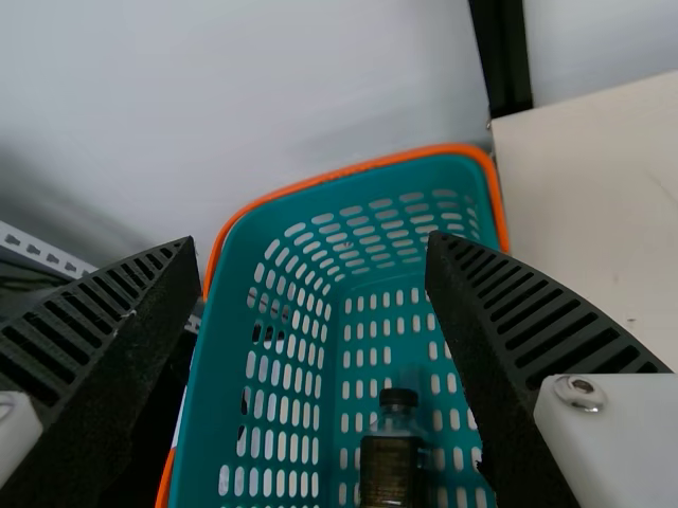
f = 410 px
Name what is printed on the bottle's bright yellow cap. The bottle's cap is black, not yellow.
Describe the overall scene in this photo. A gripper with two dark, ridged fingers is positioned above a teal plastic basket with slotted holes and an orange rim. Inside the basket is a bottle of dark liquid with a black cap. A pale wall is behind the basket, and a light-coloured flat surface is to the right.
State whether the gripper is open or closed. It is open.
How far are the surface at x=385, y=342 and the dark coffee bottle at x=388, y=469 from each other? I'd say 15.2 centimeters.
